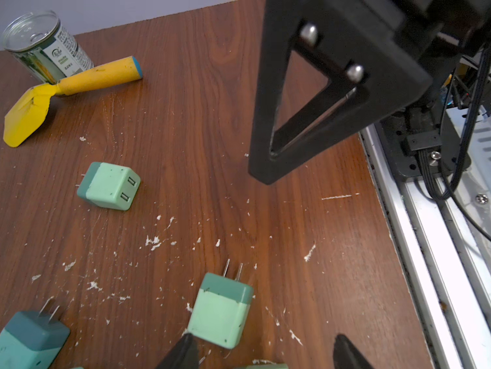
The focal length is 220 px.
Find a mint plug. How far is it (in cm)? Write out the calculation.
Pixel: (220, 319)
Opposite edges: (197, 294), (248, 310)
Size in pixels = √((248 − 197)² + (310 − 294)²) = 53 px
True size ≈ 4.2 cm
Distance from the camera = focal length × true size / size in pixels = 220 × 4.2 / 53 = 17.4 cm
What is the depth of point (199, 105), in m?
0.29
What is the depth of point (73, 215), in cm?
24.5
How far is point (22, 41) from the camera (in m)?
0.26
